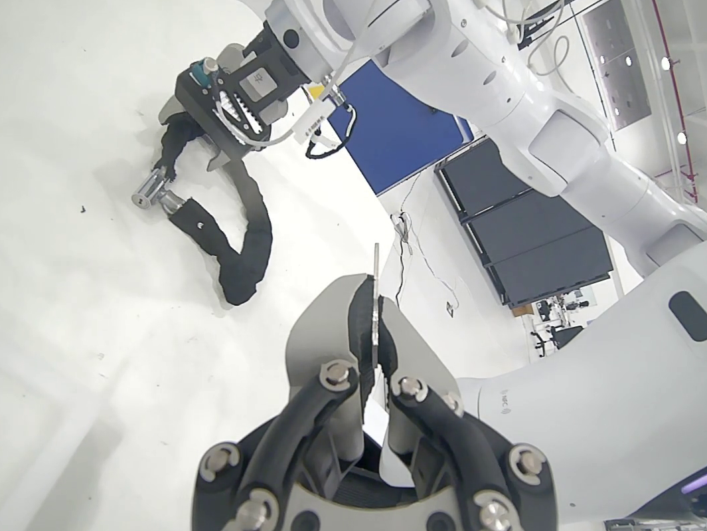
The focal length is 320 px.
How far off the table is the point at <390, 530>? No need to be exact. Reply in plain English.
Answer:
Its height is 11 inches.
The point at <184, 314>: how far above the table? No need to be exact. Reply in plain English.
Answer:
It's 0 inches up.
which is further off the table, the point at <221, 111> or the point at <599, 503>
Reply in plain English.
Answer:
It's the point at <599, 503>.
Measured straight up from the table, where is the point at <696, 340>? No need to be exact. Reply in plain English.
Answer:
Its height is 16 inches.
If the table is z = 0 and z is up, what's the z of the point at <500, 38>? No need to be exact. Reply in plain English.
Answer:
It's 14 inches up.
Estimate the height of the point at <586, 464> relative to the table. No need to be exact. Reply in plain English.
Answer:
Its height is 11 inches.
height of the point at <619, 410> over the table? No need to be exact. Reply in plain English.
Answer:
It's 13 inches up.
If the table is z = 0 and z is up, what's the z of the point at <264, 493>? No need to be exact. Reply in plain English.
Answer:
Its height is 10 inches.
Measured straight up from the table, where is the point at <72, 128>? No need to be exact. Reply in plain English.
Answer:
It's 0 inches up.
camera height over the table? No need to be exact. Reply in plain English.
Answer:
The camera is at 12 inches.
